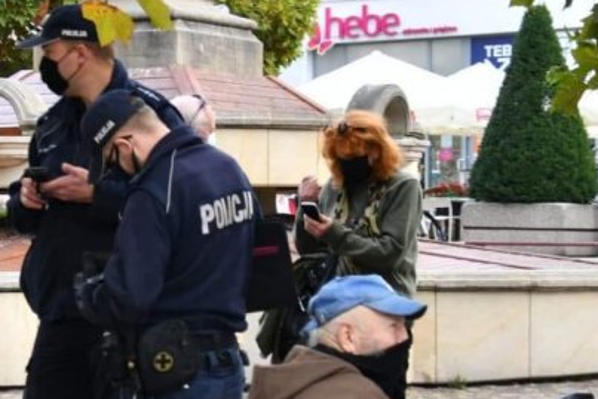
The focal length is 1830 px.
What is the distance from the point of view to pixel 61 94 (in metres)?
5.54

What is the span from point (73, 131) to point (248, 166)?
22.9ft

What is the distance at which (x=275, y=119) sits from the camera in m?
12.6

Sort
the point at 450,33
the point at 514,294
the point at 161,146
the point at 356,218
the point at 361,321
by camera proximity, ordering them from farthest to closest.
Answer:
the point at 450,33, the point at 514,294, the point at 356,218, the point at 161,146, the point at 361,321

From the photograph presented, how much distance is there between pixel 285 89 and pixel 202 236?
901cm

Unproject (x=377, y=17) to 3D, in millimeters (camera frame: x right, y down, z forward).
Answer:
(2051, -4778, 48365)

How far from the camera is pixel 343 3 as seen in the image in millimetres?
48897

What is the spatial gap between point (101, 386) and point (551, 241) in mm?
16856

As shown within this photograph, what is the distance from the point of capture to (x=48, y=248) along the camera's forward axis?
18.1ft

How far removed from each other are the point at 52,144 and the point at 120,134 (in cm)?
55

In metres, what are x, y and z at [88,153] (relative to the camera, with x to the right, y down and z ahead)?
(-0.62, -0.14, 5.38)

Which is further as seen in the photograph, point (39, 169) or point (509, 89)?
point (509, 89)

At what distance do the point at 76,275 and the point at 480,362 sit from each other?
6.85 meters

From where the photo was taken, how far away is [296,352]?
428cm

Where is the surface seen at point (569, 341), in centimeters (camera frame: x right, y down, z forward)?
(176, 93, 1203)

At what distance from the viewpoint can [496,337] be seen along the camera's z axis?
11.8 meters

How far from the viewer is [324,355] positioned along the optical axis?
421 cm

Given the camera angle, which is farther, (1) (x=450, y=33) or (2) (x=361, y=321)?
(1) (x=450, y=33)

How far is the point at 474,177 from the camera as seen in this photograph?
22.7m

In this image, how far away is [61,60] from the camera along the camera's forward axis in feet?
17.7

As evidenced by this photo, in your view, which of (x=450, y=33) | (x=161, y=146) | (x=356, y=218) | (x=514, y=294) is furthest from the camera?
(x=450, y=33)

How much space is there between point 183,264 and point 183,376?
305mm

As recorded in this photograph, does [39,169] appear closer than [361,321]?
No
